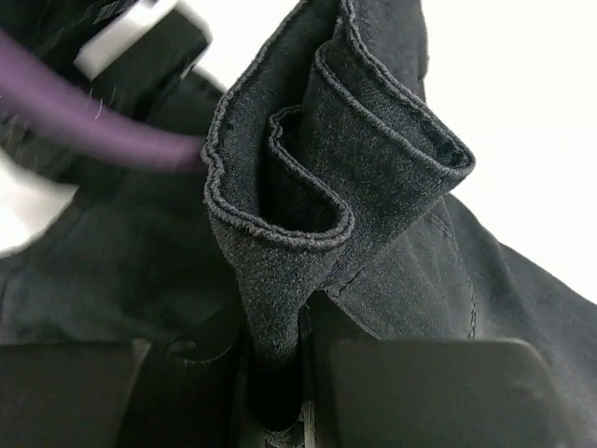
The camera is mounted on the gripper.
(1) For this image, is the camera closer to the spot at (368,349) or not, when compared with the spot at (283,100)?
1. Yes 2. No
Solution: 1. Yes
(2) Need to know if the spot at (103,292) is further from the camera than the spot at (527,177).
1. No 2. Yes
Solution: 1. No
(3) Would you say the spot at (64,21) lies more than 29 cm from where the camera is?
1. Yes 2. No
Solution: 2. No
(4) Where along the depth axis is the spot at (236,225), counting from the camera?
1. 13.4 cm 2. 6.7 cm 3. 3.4 cm 4. 1.7 cm
Solution: 2. 6.7 cm
(5) What distance is the spot at (162,337) from the camera at?
1. 28.0 cm 2. 19.9 cm
Solution: 2. 19.9 cm
(6) The spot at (236,225) to the spot at (103,292), how far?
1. 11.9 cm 2. 17.1 cm
Solution: 2. 17.1 cm
(7) In the actual world, the spot at (368,349) is how far from the spot at (283,100)?
1. 9.0 cm 2. 6.2 cm
Solution: 1. 9.0 cm
